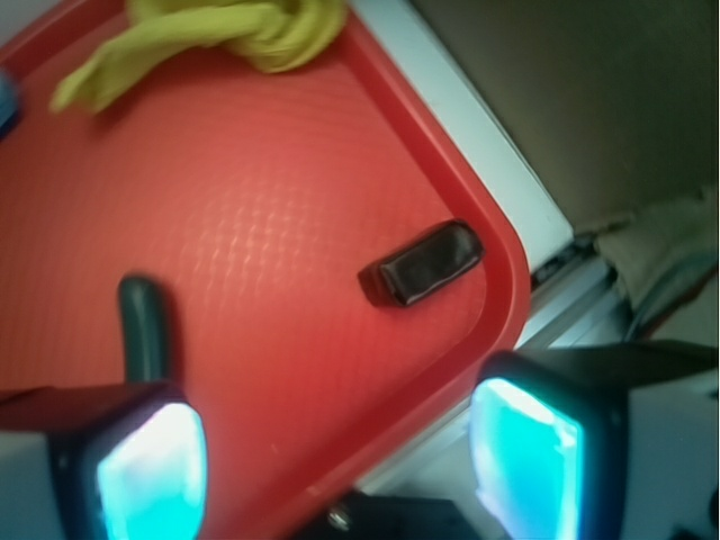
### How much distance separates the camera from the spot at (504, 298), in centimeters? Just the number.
18.9

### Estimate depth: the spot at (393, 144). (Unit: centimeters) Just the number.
20.3

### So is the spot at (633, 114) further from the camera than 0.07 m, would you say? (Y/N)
Y

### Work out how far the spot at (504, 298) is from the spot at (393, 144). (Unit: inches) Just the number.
4.0

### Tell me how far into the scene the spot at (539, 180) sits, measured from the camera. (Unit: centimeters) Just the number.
21.5

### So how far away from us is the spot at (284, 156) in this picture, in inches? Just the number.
7.7

